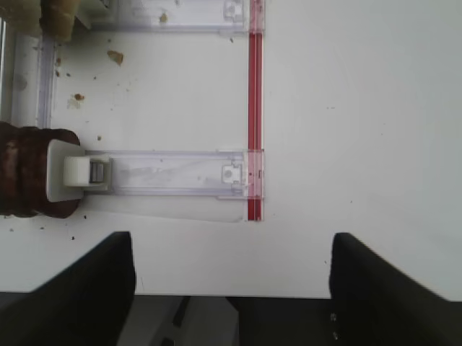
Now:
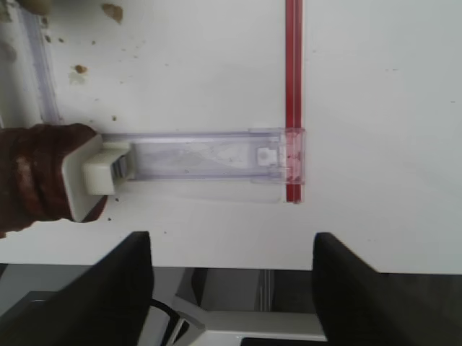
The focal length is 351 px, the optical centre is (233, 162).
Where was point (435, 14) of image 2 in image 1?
[357, 65]
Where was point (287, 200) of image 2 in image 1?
[248, 219]
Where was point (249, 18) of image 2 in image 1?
[218, 64]
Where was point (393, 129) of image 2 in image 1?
[337, 152]
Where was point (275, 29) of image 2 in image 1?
[238, 72]
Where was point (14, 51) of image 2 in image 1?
[26, 82]
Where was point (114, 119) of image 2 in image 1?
[99, 138]
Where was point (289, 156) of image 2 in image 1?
[250, 174]
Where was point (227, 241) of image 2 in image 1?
[190, 263]
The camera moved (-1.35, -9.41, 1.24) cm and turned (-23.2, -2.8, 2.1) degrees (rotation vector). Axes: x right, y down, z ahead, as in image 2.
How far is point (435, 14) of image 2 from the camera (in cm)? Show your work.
Match in image 1: (357, 65)
Lens distortion: small
With the camera's turn undone = (357, 65) rotated by (23.2, 2.8, -2.1) degrees = (402, -130)
Parallax in y = -130 - 14 = -144 px
Pixels from centre = -130 - 162 = -292 px
Depth = (focal length * move down - pixels from centre * move ahead) / parallax = (351 * (-9.41) - (-292) * 1.24) / (-144) = (-3302.91 - (-362.08)) / (-144) = -2940.83 / (-144) = 20.4 cm
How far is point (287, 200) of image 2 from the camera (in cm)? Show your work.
Match in image 1: (248, 219)
Lens distortion: small
With the camera's turn undone = (248, 219) rotated by (23.2, 2.8, -2.1) degrees = (265, 74)
Parallax in y = 74 - 200 = -126 px
Pixels from centre = 74 - 162 = -88 px
Depth = (focal length * move down - pixels from centre * move ahead) / parallax = (351 * (-9.41) - (-88) * 1.24) / (-126) = (-3302.91 - (-109.12)) / (-126) = -3193.79 / (-126) = 25.3 cm
